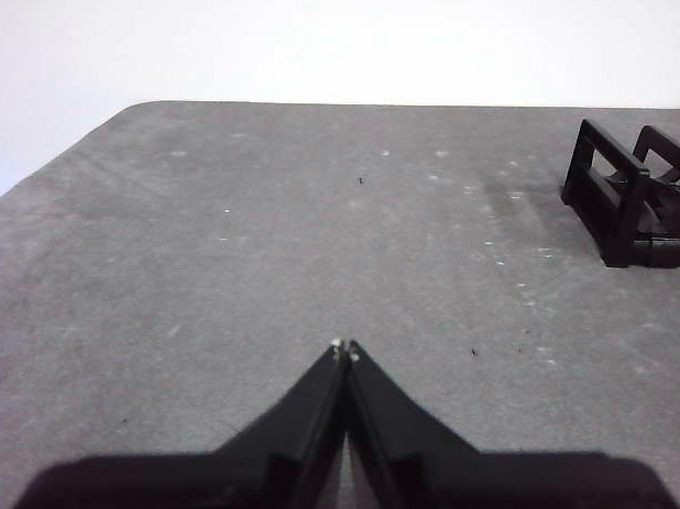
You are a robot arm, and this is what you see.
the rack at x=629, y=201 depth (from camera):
0.368 m.
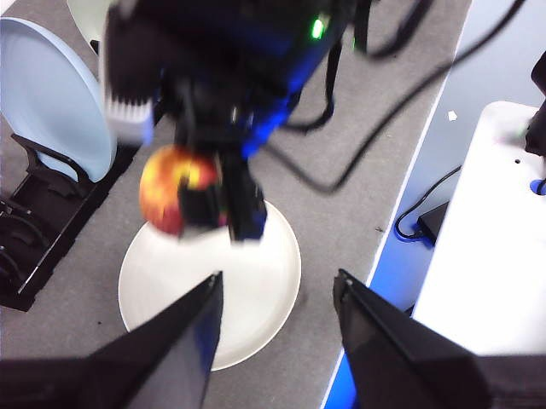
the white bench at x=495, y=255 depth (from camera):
0.398 m.
